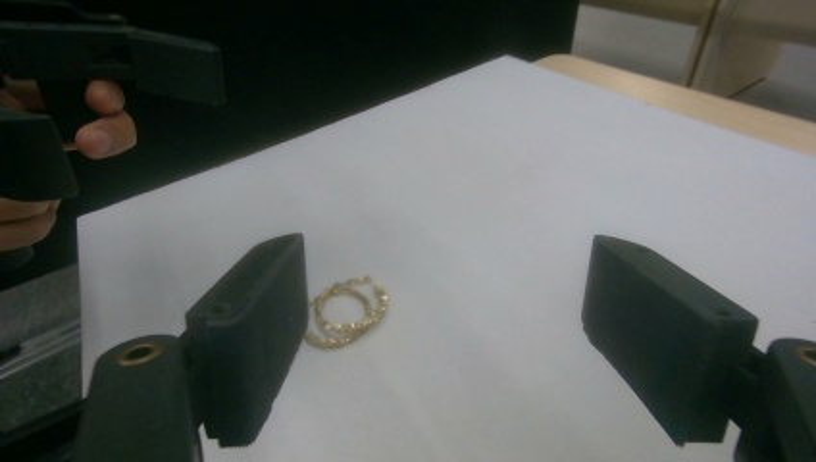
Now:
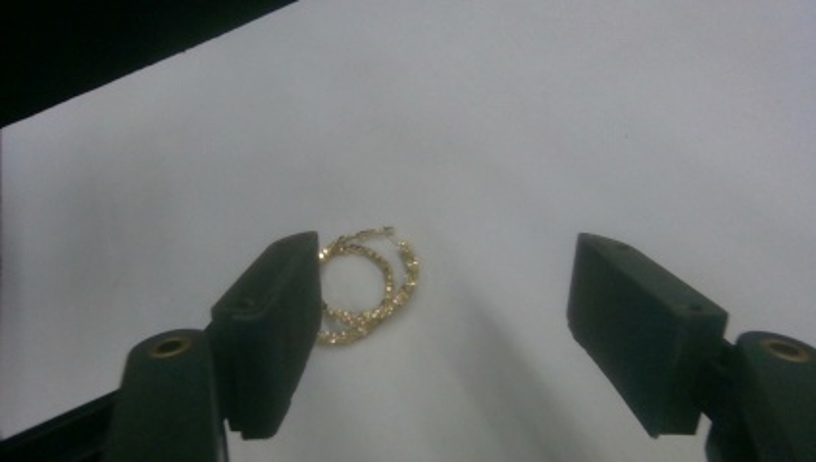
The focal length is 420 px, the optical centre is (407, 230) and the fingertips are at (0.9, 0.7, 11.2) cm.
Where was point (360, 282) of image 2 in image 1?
[349, 310]
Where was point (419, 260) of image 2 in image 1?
[388, 296]
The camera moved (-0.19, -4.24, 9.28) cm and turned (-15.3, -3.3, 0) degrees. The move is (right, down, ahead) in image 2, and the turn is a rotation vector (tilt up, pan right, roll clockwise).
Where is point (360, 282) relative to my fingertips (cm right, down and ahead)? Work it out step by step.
Same point in image 1: (349, 310)
Lens distortion: small
Without the rotation = (349, 310) rotated by (15.3, 3.3, 0) degrees = (374, 197)
Disparity in y = 197 - 282 = -85 px
Pixels from centre = 197 - 230 = -33 px
Depth = (focal length * move down - pixels from centre * move ahead) / disparity = (420 * (-4.24) - (-33) * 9.28) / (-85) = (-1780.8 - (-306.24)) / (-85) = -1474.56 / (-85) = 17.3 cm
Right of the camera = (x - centre x) * depth / focal length = (360 - 407) * 17.3 / 420 = -1.9 cm
Down from the camera = (y - centre y) * depth / focal length = (282 - 230) * 17.3 / 420 = 2.1 cm
From the fingertips = (right, down, depth) - fingertips = (-1.9, 2.1, 17.3) - (0.9, 0.7, 11.2) = (-2.8, 1.4, 6.1) cm
Would the fingertips close on that exact spot? no
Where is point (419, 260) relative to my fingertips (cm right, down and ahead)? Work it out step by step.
Same point in image 1: (388, 296)
Lens distortion: small
Without the rotation = (388, 296) rotated by (15.3, 3.3, 0) degrees = (412, 183)
Disparity in y = 183 - 260 = -77 px
Pixels from centre = 183 - 230 = -47 px
Depth = (focal length * move down - pixels from centre * move ahead) / disparity = (420 * (-4.24) - (-47) * 9.28) / (-77) = (-1780.8 - (-436.16)) / (-77) = -1344.64 / (-77) = 17.5 cm
Right of the camera = (x - centre x) * depth / focal length = (419 - 407) * 17.5 / 420 = 0.5 cm
Down from the camera = (y - centre y) * depth / focal length = (260 - 230) * 17.5 / 420 = 1.2 cm
From the fingertips = (right, down, depth) - fingertips = (0.5, 1.2, 17.5) - (0.9, 0.7, 11.2) = (-0.4, 0.5, 6.3) cm
Would the fingertips close on that exact spot? no
